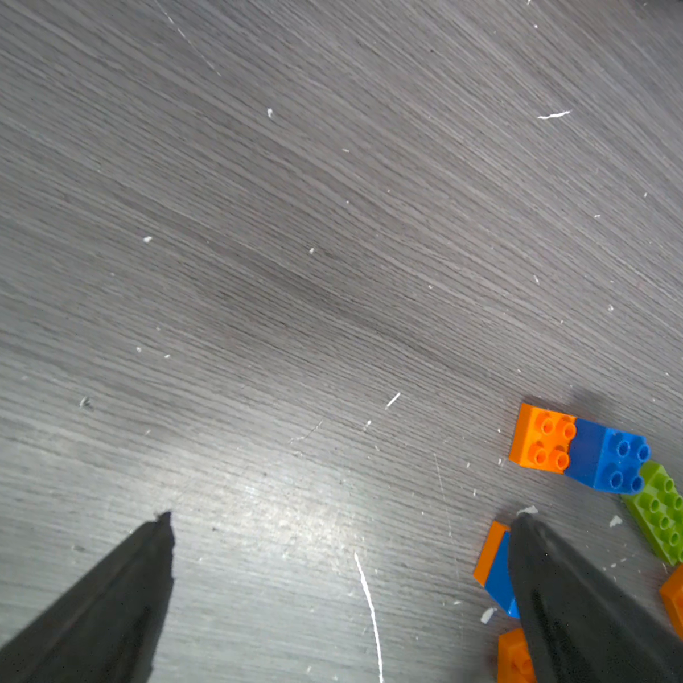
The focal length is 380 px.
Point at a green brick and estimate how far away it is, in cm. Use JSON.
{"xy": [657, 506], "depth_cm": 24.2}
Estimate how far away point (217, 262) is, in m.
0.162
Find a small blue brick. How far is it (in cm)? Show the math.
Pixel: (607, 453)
Endpoints: (598, 490), (616, 431)
Apparent size = √((616 − 598)² + (490 − 431)²) = 62 px
Physical size ≈ 3.1 cm
Distance = focal length × physical size ÷ apparent size = 380 × 3.1 ÷ 62 = 19.0 cm
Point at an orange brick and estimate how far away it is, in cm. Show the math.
Pixel: (543, 430)
Endpoints: (537, 469), (549, 411)
Apparent size = √((549 − 537)² + (469 − 411)²) = 59 px
Physical size ≈ 3.1 cm
Distance = focal length × physical size ÷ apparent size = 380 × 3.1 ÷ 59 = 20.0 cm
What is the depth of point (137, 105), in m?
0.149
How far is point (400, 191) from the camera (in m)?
0.187
